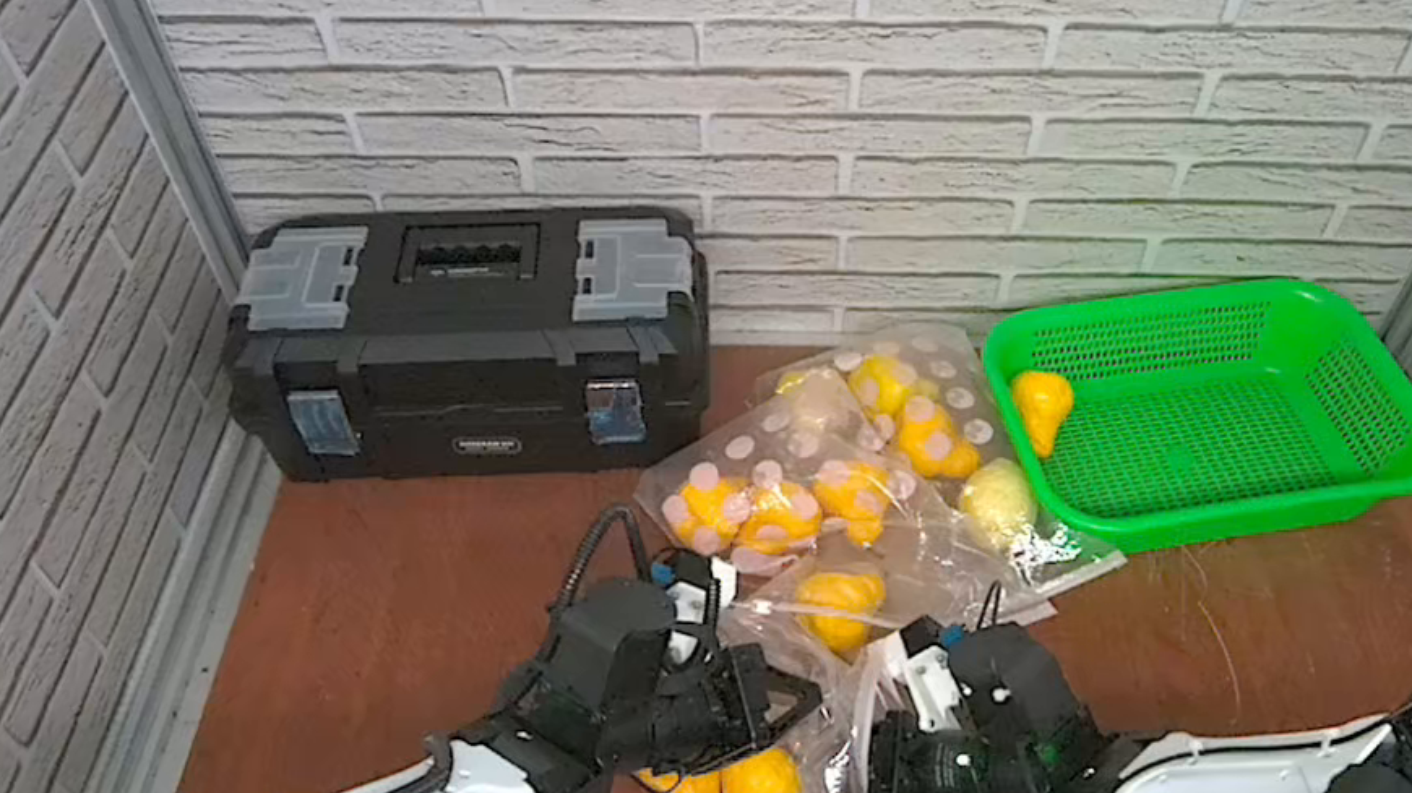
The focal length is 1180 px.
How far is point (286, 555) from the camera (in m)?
1.065
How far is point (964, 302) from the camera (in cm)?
123.2
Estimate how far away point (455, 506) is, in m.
1.103
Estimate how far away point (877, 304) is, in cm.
124.2
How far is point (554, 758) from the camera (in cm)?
66.6
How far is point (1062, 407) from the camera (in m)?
1.108
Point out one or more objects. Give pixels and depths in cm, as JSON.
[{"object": "black plastic toolbox", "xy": [473, 341], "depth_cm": 98.4}]
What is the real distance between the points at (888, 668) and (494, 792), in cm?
35.5
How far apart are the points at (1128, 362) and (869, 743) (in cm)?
54.9
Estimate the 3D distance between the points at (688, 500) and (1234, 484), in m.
0.518
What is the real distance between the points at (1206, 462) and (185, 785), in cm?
93.6
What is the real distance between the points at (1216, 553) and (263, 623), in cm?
85.1
